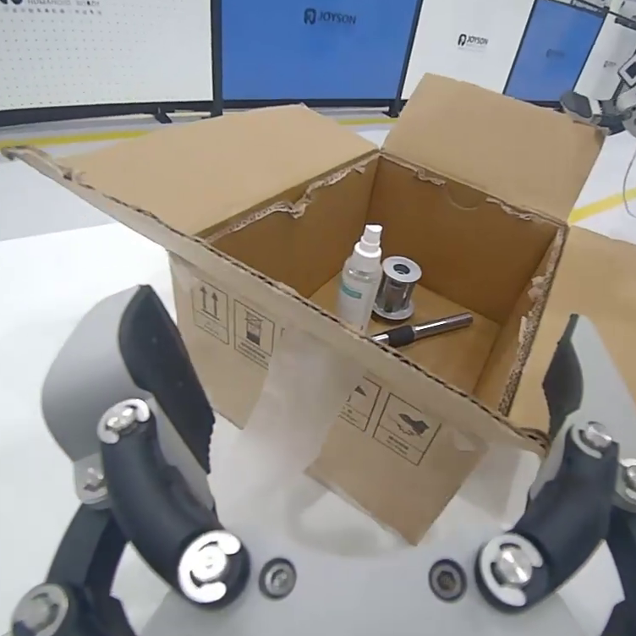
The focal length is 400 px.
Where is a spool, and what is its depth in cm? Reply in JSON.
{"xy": [399, 286], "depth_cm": 46.0}
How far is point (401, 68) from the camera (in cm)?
313.0
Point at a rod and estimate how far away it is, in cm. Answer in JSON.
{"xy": [421, 331], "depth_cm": 47.4}
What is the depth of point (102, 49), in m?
1.921
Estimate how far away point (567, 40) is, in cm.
419.5
